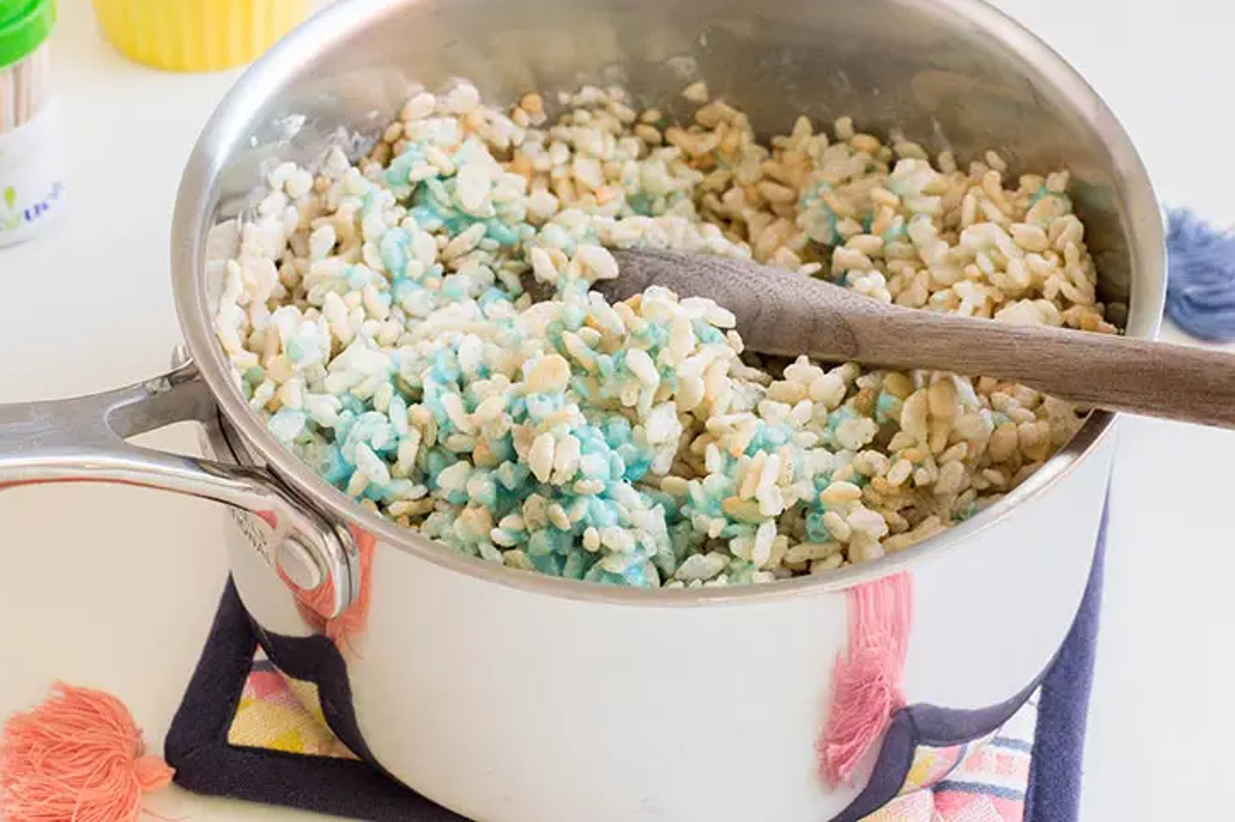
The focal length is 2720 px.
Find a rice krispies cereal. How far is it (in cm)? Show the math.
Pixel: (649, 371)
Endpoints: (218, 317), (1114, 330)
Apparent size = √((1114 − 218)² + (330 − 317)²) = 896 px
Physical size ≈ 19.7 cm
Depth = focal length × physical size ÷ apparent size = 2720 × 19.7 ÷ 896 = 59.8 cm
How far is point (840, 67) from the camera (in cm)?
66.5
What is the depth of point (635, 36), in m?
0.673
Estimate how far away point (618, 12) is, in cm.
66.8
